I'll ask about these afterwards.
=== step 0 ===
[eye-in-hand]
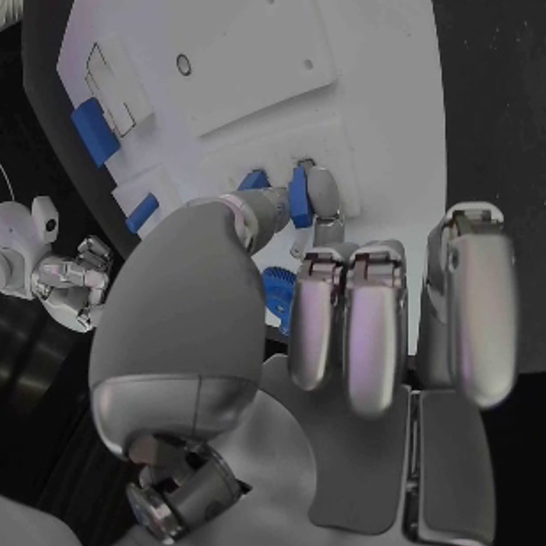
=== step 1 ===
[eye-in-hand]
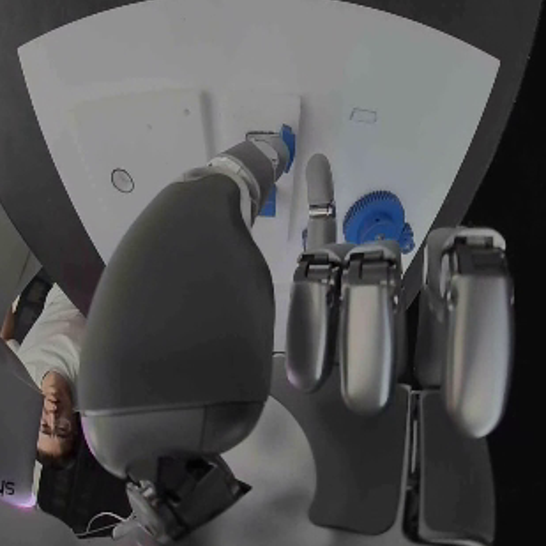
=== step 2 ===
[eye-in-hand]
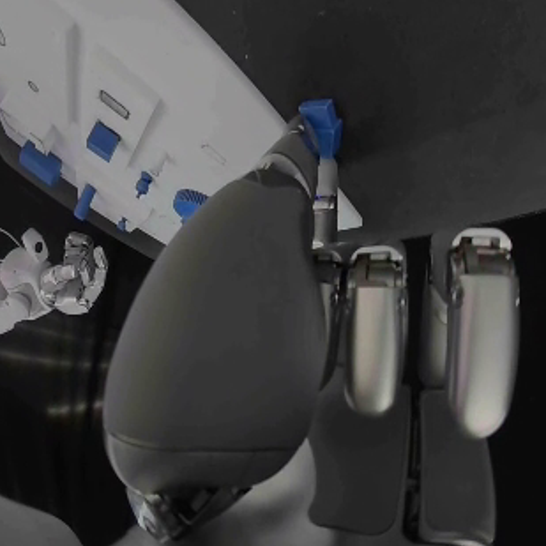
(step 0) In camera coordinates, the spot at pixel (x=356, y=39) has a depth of 8.2 centimeters.
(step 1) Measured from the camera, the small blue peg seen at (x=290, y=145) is 14.7 centimeters away.
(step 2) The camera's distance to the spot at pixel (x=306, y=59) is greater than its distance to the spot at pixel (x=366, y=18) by 2.3 centimeters.
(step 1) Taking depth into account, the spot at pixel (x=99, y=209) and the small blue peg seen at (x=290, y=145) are 19.8 centimeters apart.
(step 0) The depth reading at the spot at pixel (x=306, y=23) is 8.1 centimeters.
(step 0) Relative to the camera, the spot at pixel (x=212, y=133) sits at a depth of 15.8 centimeters.
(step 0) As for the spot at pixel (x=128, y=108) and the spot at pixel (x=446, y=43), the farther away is the spot at pixel (x=128, y=108).
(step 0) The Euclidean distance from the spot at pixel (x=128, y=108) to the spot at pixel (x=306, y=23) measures 15.4 centimeters.
